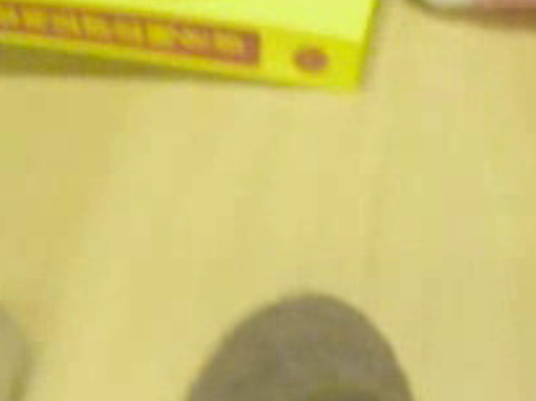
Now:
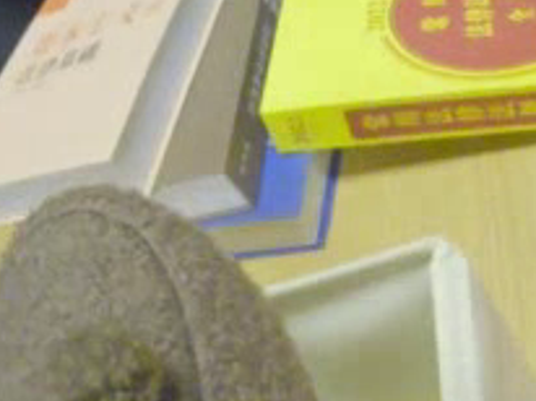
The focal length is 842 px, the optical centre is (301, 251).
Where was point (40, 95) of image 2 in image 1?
out of view
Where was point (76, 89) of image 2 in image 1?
out of view
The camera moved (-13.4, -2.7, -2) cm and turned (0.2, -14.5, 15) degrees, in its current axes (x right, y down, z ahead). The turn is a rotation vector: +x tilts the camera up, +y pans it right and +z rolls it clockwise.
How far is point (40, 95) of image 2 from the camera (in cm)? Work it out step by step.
In image 1: out of view, so can't triangulate
Depth by eye: about 55.4 cm
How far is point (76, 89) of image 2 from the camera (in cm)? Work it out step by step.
In image 1: out of view, so can't triangulate
Depth by eye: about 53.8 cm
